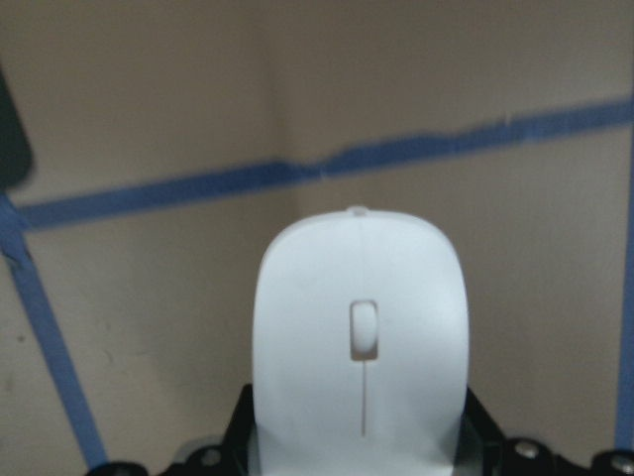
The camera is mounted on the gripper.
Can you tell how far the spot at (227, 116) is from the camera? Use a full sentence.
The spot at (227, 116) appears at a camera distance of 16.0 cm.

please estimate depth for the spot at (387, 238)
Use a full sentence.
The z-distance from the camera to the spot at (387, 238) is 12.1 cm.

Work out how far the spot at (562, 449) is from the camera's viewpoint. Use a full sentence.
Looking through the camera, the spot at (562, 449) is about 21.4 cm away.

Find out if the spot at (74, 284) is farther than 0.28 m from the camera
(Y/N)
N.

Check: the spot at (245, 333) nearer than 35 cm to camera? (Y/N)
Y.

